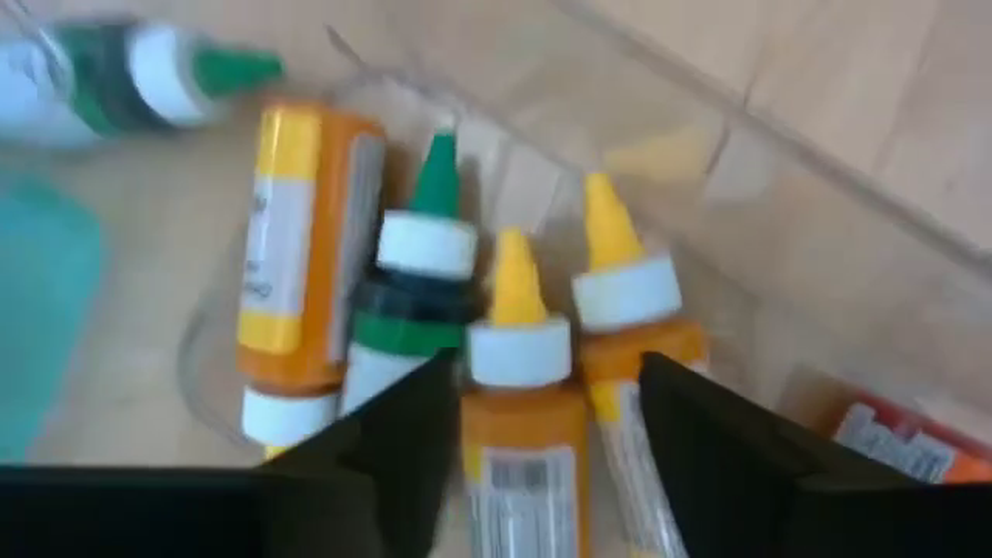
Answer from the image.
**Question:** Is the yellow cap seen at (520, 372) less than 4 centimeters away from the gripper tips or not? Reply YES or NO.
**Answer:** YES

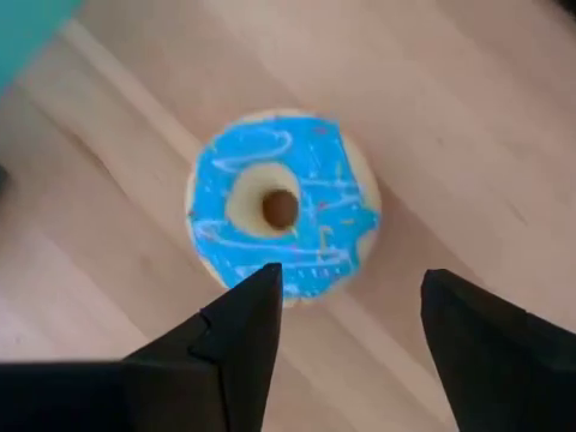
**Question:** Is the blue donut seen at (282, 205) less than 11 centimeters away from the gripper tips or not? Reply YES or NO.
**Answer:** YES

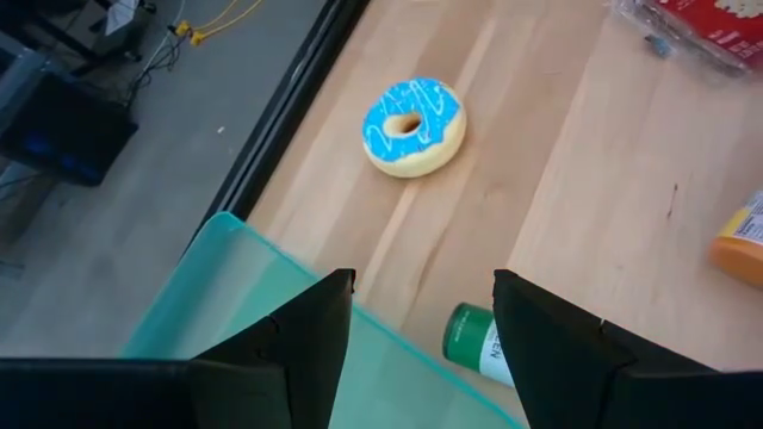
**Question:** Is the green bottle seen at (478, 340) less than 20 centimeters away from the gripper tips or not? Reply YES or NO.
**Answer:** YES

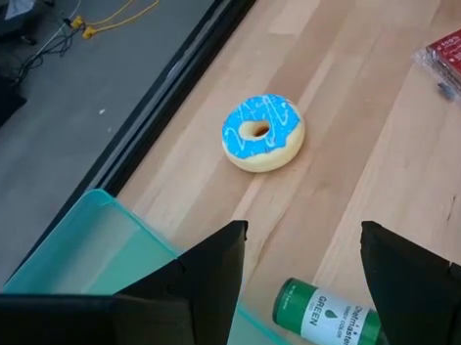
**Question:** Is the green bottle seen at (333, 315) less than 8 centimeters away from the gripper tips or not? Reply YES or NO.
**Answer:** NO

